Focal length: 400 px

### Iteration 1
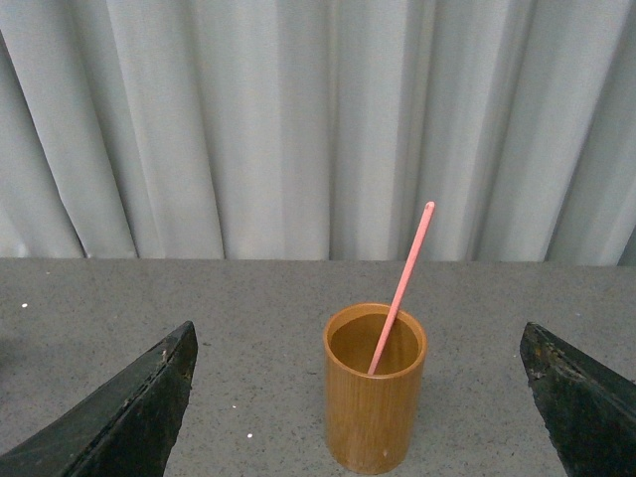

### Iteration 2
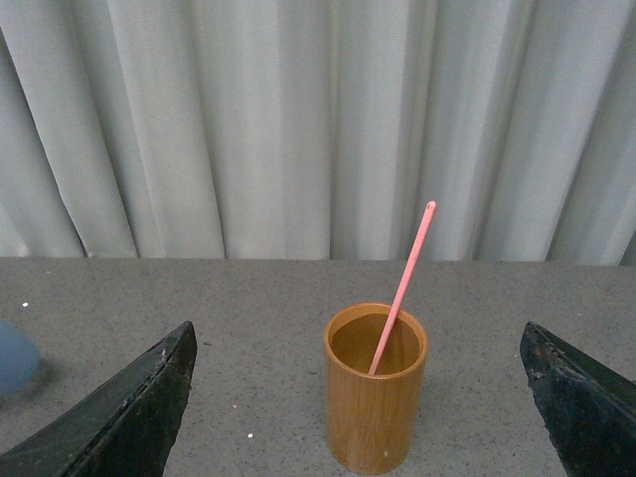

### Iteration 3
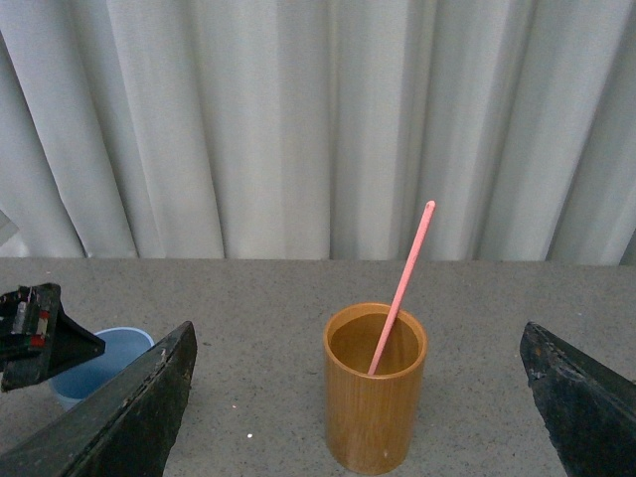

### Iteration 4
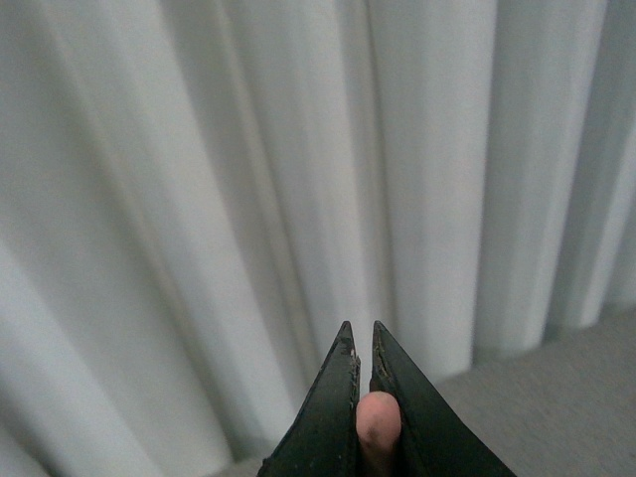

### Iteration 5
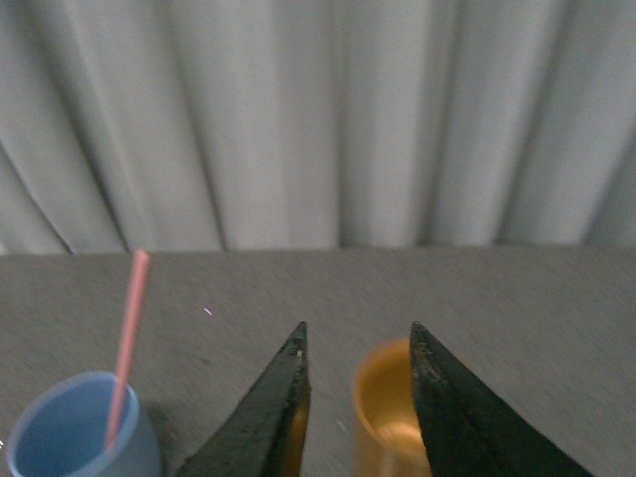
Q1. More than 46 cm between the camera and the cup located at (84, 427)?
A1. No.

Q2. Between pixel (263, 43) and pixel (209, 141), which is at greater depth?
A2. Pixel (209, 141).

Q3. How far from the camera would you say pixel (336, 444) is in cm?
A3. 34.9 cm.

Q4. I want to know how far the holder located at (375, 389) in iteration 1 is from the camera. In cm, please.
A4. 28.2 cm.

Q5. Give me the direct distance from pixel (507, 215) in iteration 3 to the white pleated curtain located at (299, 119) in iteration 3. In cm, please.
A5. 36.2 cm.

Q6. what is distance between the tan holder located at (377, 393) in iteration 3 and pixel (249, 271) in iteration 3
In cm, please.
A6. 36.5 cm.

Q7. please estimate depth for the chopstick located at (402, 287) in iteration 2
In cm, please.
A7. 31.4 cm.

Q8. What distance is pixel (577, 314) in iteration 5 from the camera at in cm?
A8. 46.2 cm.

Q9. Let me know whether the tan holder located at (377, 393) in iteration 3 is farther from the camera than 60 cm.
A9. No.

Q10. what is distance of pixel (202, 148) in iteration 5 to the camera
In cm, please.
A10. 50.8 cm.

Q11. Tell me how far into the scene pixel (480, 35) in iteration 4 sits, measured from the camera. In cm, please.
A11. 32.3 cm.

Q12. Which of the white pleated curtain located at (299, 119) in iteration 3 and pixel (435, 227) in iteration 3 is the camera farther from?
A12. Pixel (435, 227) in iteration 3.

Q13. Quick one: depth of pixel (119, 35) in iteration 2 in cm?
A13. 45.6 cm.

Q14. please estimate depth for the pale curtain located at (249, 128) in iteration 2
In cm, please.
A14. 53.7 cm.

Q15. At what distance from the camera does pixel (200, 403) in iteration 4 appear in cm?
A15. 44.9 cm.

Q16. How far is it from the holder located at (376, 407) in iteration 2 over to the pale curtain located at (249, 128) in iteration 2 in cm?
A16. 39.5 cm.

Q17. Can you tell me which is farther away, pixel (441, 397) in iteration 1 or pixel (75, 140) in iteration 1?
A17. Pixel (75, 140) in iteration 1.

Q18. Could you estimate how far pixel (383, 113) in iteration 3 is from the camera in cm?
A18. 53.0 cm.

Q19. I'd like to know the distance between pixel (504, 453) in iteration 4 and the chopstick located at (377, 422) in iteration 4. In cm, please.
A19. 47.3 cm.

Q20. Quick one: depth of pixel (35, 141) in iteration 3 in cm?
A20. 54.8 cm.

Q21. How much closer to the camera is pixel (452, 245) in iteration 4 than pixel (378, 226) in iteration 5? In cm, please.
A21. 14.2 cm.

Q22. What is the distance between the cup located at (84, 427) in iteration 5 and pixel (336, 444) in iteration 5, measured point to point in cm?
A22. 20.3 cm.

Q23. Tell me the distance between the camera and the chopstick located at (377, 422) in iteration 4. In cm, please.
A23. 6.9 cm.

